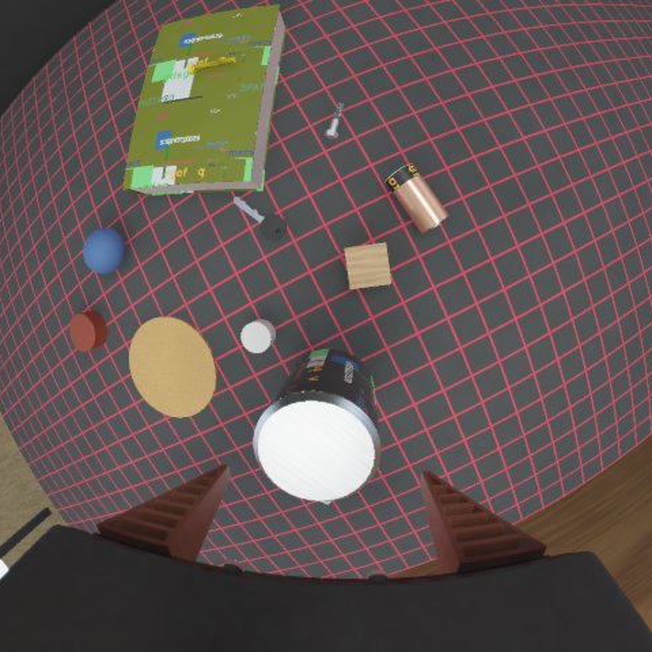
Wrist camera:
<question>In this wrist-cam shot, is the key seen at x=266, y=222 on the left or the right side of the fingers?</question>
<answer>Left, no doubt.</answer>
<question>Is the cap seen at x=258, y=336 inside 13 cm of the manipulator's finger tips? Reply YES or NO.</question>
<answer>NO</answer>
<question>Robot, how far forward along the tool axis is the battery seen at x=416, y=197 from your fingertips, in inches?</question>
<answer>5.4 in more.</answer>
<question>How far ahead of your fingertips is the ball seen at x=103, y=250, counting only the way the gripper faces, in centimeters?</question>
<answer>The ball seen at x=103, y=250 is 13.1 cm ahead.</answer>
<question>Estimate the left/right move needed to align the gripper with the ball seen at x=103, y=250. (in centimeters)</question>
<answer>Looks like 20.3 cm left.</answer>
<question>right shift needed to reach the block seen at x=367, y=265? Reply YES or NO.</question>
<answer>YES</answer>
